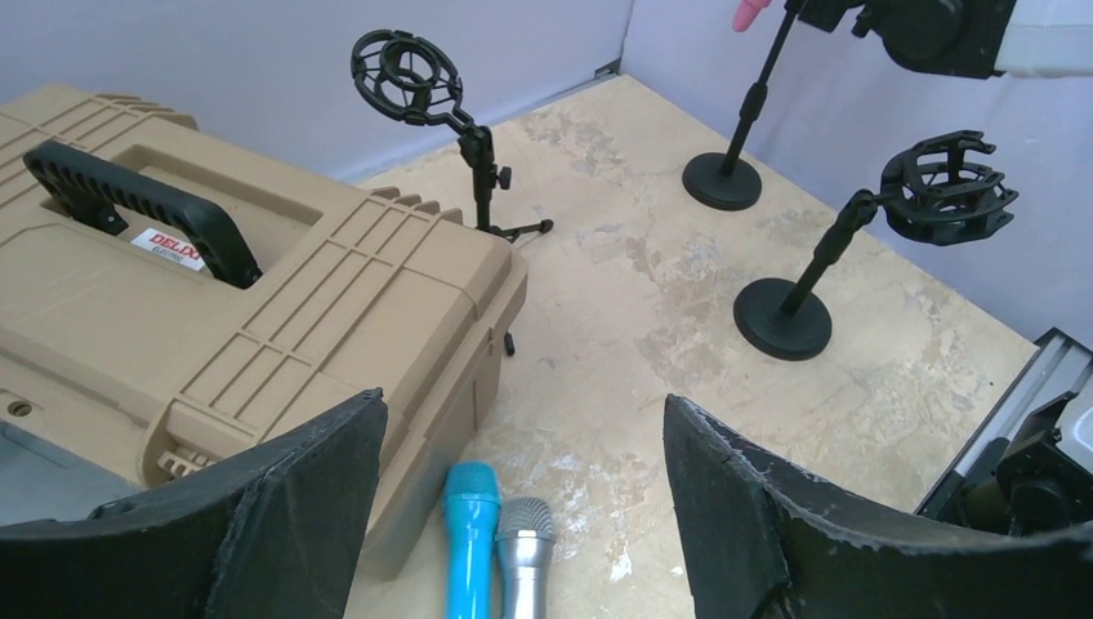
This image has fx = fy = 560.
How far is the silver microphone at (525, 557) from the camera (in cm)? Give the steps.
Actual span ≈ 4.0 cm
Endpoints: (499, 557), (551, 557)
Apparent span = 551 − 499 = 52 px
Depth = focal length × actual span / apparent span = 560 × 4.0 / 52 = 43.1 cm
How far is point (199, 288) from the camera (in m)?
0.33
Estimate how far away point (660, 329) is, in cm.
61.7
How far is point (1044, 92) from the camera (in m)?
0.56
